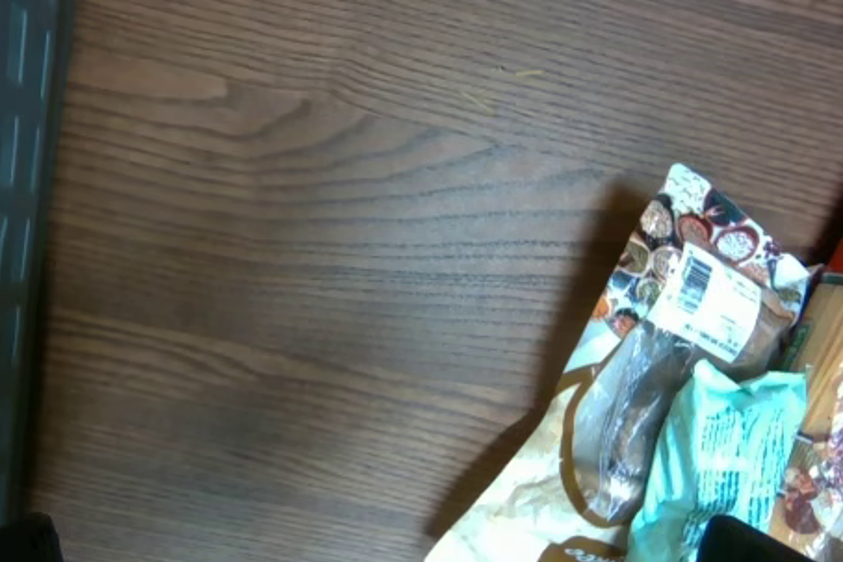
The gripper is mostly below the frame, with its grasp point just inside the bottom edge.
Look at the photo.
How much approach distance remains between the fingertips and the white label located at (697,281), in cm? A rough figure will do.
About 18cm.

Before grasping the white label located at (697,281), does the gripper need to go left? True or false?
False.

